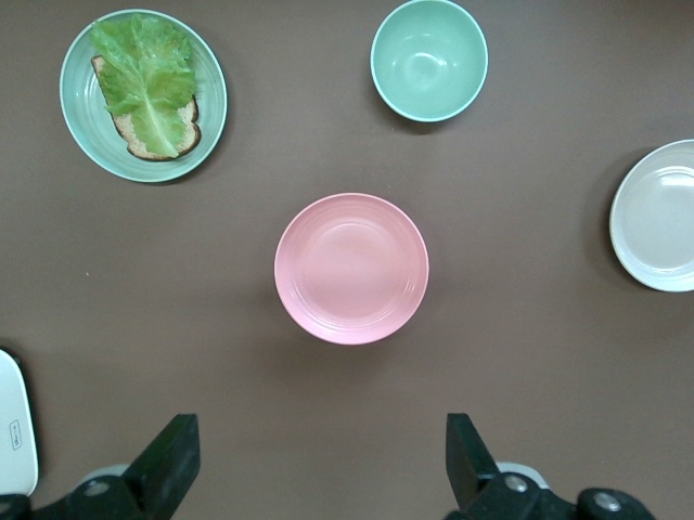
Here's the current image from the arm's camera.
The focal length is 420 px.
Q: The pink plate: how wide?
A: 19.9 cm
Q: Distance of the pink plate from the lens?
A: 56.3 cm
